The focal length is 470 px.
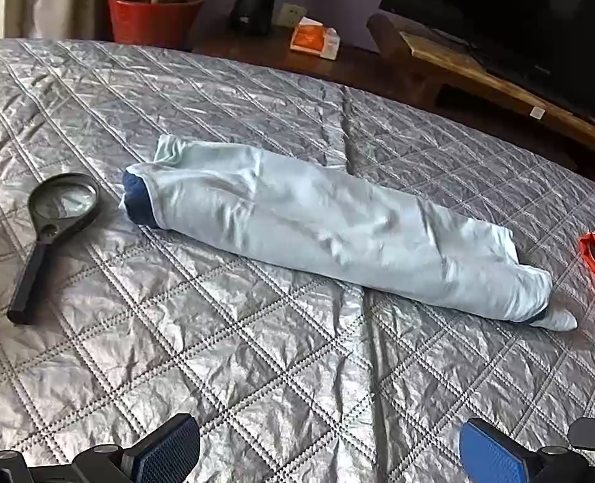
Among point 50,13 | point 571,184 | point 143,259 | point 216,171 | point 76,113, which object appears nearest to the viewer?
point 143,259

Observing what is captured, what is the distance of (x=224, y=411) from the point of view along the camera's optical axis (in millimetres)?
271

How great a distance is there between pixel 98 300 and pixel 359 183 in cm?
27.3

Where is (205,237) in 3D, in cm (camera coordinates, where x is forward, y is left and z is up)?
(36.4, 7.3, 0.4)

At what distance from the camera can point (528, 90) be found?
1.20 m

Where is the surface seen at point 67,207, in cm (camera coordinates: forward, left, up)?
(36.7, 19.8, 3.6)

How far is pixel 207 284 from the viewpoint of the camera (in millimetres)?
346

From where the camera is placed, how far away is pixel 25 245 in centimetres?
32.8

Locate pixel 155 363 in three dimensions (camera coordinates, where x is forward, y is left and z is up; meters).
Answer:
(0.283, 0.092, -0.076)

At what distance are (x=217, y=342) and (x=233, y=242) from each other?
0.09 meters

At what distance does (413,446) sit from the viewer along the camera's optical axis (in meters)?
0.28

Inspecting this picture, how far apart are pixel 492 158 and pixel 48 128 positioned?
24.65 inches

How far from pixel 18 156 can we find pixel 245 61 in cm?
78.7

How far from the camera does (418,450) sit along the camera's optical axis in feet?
0.92

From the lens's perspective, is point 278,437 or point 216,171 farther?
point 216,171

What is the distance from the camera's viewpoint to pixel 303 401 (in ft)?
0.95

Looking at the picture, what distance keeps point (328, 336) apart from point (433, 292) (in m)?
0.10

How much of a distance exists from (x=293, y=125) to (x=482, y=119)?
82.3 cm

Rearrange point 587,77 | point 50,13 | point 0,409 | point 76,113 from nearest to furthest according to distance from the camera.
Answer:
point 0,409 → point 76,113 → point 50,13 → point 587,77

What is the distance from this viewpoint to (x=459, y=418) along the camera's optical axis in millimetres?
308

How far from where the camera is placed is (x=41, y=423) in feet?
0.75

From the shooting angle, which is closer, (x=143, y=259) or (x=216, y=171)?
(x=143, y=259)

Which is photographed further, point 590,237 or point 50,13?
point 50,13
